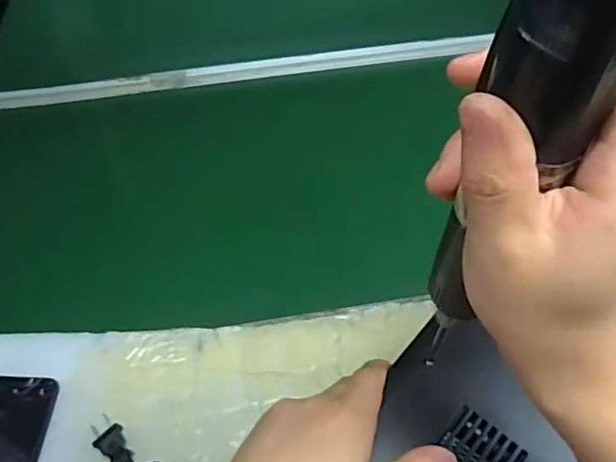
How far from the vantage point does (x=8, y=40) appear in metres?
0.957

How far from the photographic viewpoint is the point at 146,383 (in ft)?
1.820

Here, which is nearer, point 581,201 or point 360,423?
point 581,201

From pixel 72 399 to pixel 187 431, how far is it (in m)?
0.112

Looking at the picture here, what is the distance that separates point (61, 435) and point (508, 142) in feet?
1.605

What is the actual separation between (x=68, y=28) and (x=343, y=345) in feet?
2.684

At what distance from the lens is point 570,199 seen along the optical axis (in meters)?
0.195

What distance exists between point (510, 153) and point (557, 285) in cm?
5.1

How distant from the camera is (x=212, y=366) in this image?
0.571 meters

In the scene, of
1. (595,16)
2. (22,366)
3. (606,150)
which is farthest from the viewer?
(22,366)

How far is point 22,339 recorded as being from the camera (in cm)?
56.5

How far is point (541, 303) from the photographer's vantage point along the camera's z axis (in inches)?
8.12

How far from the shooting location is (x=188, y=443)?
53.2 centimetres

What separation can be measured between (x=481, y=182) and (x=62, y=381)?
48.7 centimetres

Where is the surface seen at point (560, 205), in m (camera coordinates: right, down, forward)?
(0.086, -0.010, 0.197)

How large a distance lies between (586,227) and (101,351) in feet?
1.623

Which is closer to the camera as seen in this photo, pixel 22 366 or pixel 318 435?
pixel 318 435

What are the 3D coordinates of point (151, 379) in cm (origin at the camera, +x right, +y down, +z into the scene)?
(-15.2, 14.0, 55.8)

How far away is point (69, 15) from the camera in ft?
3.325

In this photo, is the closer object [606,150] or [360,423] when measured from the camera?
[606,150]

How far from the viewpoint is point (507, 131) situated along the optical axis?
0.176m

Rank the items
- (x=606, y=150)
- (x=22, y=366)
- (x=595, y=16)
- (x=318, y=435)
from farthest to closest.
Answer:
(x=22, y=366) → (x=318, y=435) → (x=606, y=150) → (x=595, y=16)

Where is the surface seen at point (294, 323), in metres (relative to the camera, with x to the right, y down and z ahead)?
(-0.015, 0.094, 0.604)
